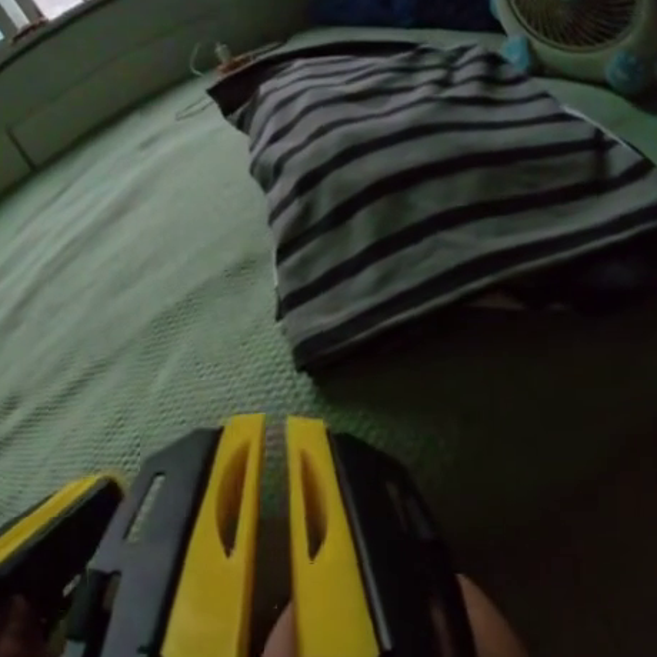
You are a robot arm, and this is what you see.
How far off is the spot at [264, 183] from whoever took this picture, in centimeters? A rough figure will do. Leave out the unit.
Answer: 36
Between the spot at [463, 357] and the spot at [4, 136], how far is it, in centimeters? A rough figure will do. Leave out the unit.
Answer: 201
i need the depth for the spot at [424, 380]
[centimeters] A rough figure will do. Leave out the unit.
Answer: 27
